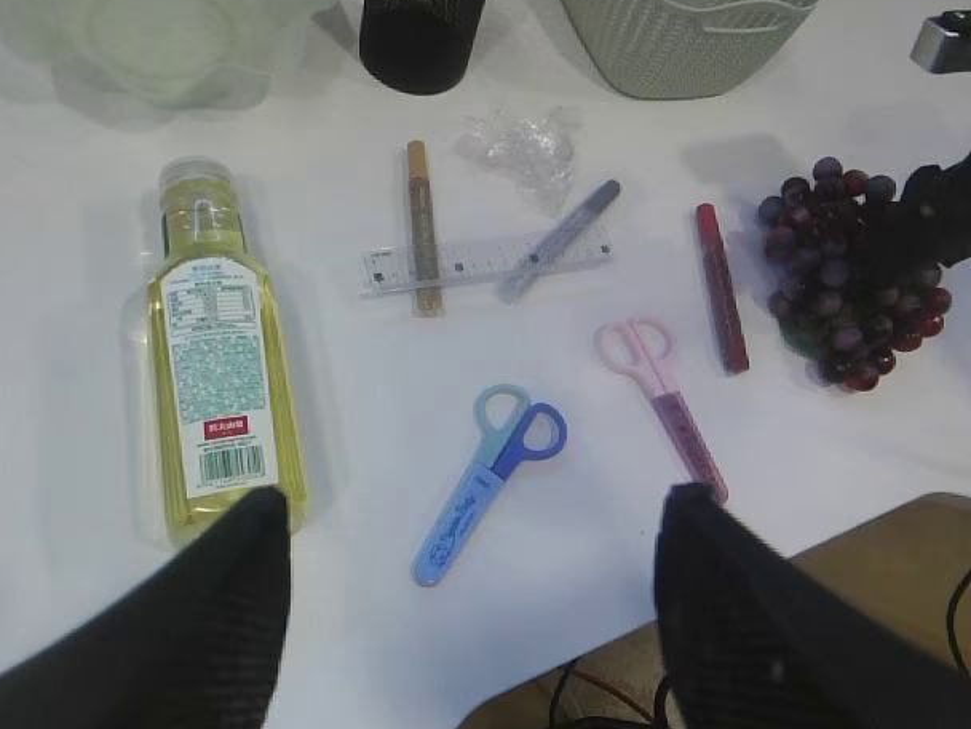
If an outpainting tool extended the scene outward past the blue scissors, away from the bottle @ (227, 424), which border would grow, left or right?
Answer: right
To bring the blue scissors toward the bottle @ (227, 424), should the gripper drag it rightward in the image?
Answer: no
